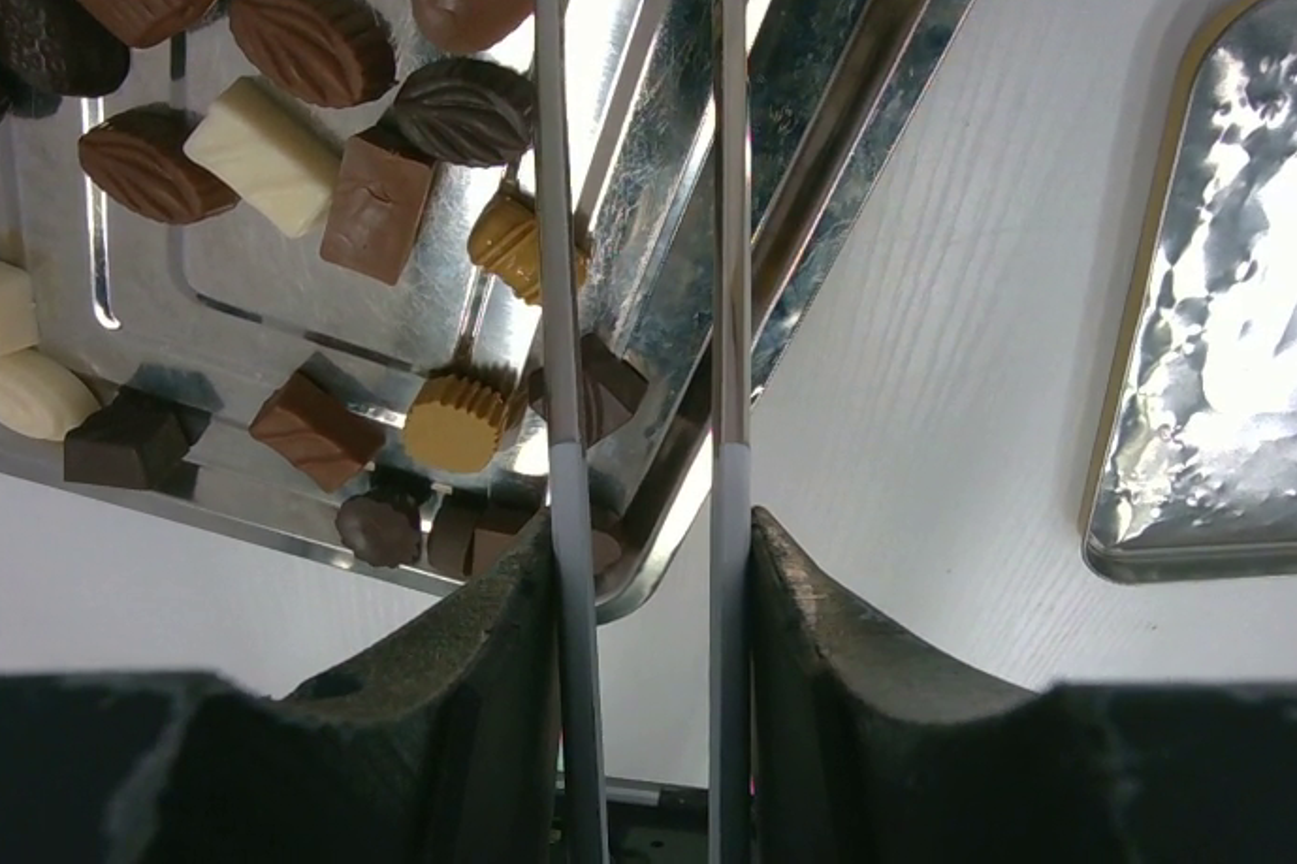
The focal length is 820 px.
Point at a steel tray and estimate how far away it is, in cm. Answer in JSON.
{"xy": [185, 309], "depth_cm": 24.2}
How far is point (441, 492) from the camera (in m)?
0.278
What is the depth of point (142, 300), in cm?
24.1
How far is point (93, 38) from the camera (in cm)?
18.9
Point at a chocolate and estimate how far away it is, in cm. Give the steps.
Position in the image: (140, 168)
Edges: (120, 115), (184, 223)
Span in the image = √((184 − 120)² + (223 − 115)²) = 126 px
True span ≈ 3.0 cm
Depth = focal length × true span ÷ span in the image = 820 × 3.0 ÷ 126 = 19.5 cm
